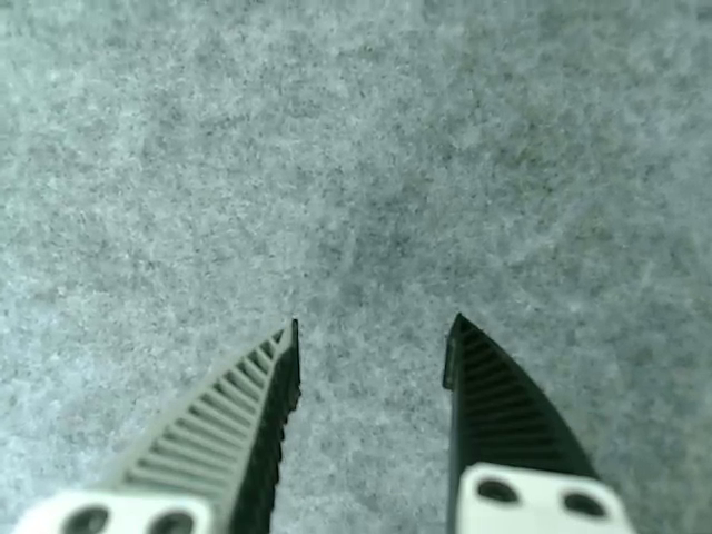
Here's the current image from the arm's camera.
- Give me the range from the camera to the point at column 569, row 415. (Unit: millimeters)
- About 139 millimeters.
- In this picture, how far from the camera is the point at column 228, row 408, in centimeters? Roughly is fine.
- Roughly 9 centimeters.
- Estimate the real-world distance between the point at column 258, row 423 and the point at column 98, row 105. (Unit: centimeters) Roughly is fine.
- Somewhere around 9 centimeters.
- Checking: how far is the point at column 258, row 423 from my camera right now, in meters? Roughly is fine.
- Around 0.09 meters.
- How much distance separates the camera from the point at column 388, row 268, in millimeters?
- The point at column 388, row 268 sits about 132 millimeters away.
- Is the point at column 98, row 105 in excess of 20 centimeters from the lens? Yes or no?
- No
